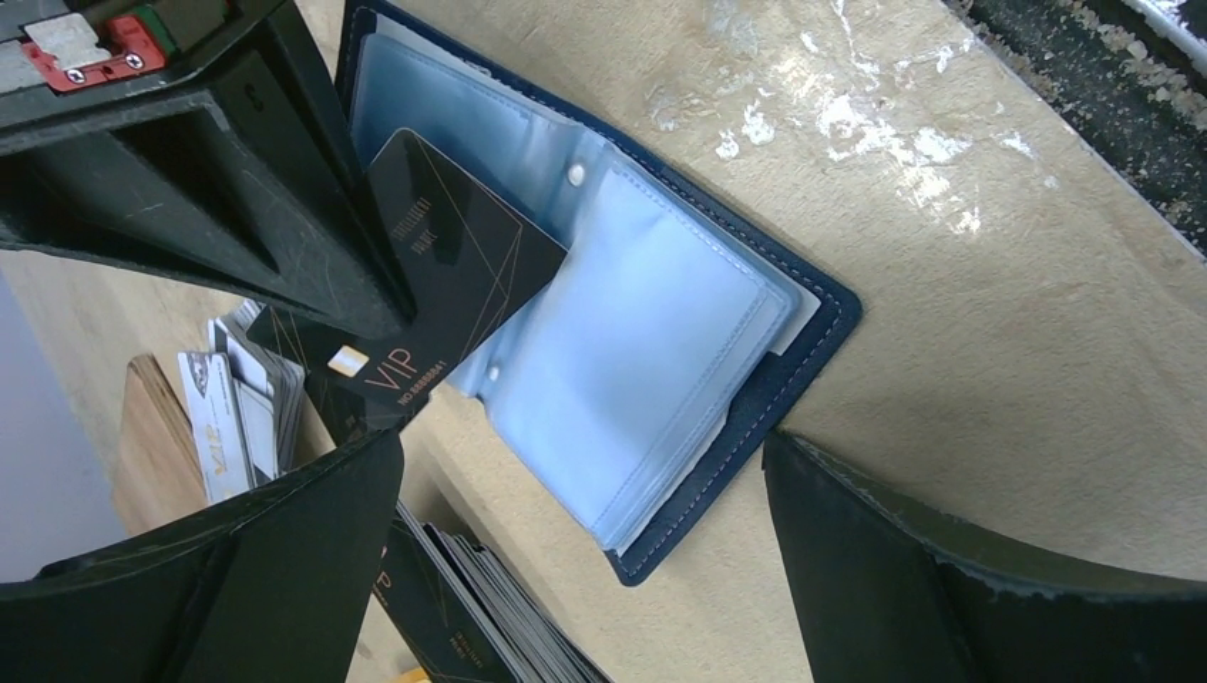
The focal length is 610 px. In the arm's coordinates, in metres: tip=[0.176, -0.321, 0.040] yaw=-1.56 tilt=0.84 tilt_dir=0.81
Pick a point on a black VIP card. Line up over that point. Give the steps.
Black VIP card: at (434, 278)
Spot straight below the gripper: (633, 419)
Offset right in the picture ≈ -0.054 m
Offset up in the picture ≈ 0.036 m
Picture right, in the arm's axes = (cos(yaw), sin(yaw)) = (cos(-1.56), sin(-1.56)) = (0.011, -1.000)
Picture up, in the arm's axes = (-sin(yaw), cos(yaw)) = (1.000, 0.011)
Move = offset right × picture right + offset up × picture up = -0.054 × (0.011, -1.000) + 0.036 × (1.000, 0.011) = (0.035, 0.054) m
New position = tip + move = (0.176, -0.321) + (0.035, 0.054) = (0.211, -0.267) m
Length of the move = √(0.035² + 0.054²) = 0.064 m
Lined up before moving (within 0.02 m)? 0.064 ≥ 0.02, so no
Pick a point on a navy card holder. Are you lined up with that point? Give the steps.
Navy card holder: at (742, 414)
Spot straight below the gripper: (633, 419)
Offset right in the picture ≈ 0.028 m
Offset up in the picture ≈ 0.008 m
Picture right, in the arm's axes = (cos(yaw), sin(yaw)) = (cos(-1.56), sin(-1.56)) = (0.011, -1.000)
Picture up, in the arm's axes = (-sin(yaw), cos(yaw)) = (1.000, 0.011)
Move = offset right × picture right + offset up × picture up = 0.028 × (0.011, -1.000) + 0.008 × (1.000, 0.011) = (0.008, -0.028) m
New position = tip + move = (0.176, -0.321) + (0.008, -0.028) = (0.184, -0.349) m
Length of the move = √(0.008² + (-0.028)²) = 0.029 m
Lined up (within 0.02 m)? 0.029 ≥ 0.02, so no
